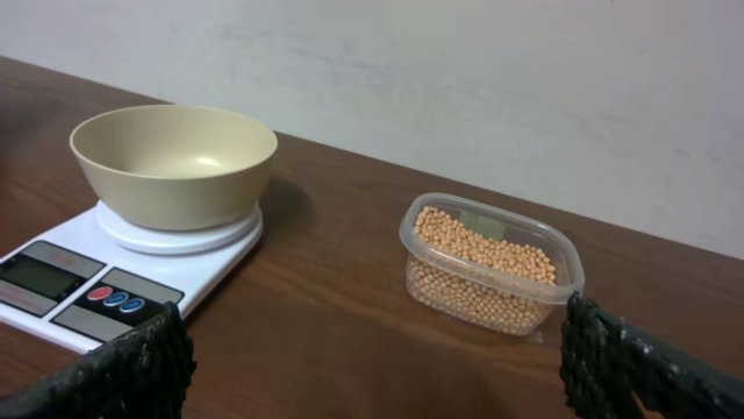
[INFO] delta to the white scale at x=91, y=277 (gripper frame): Left 22 centimeters / down 10 centimeters / forward 17 centimeters
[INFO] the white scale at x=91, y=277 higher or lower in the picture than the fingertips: Higher
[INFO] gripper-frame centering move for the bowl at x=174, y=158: Left 21 centimeters / down 5 centimeters
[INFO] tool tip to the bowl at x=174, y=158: 38 centimeters
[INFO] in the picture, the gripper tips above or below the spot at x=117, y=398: Above
